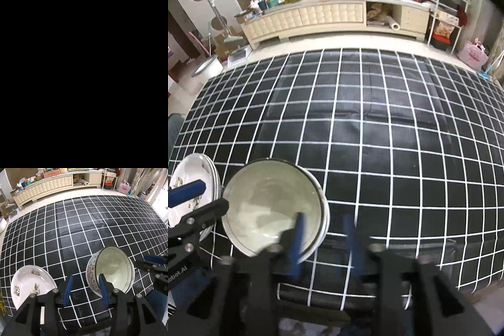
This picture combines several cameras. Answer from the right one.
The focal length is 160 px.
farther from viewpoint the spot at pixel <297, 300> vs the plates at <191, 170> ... plates at <191, 170>
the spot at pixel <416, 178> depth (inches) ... 9
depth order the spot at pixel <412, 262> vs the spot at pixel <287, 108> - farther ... spot at pixel <287, 108>
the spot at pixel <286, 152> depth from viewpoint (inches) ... 10
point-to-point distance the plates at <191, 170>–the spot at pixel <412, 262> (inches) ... 16
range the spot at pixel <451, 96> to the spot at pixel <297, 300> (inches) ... 20
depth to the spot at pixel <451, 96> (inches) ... 11
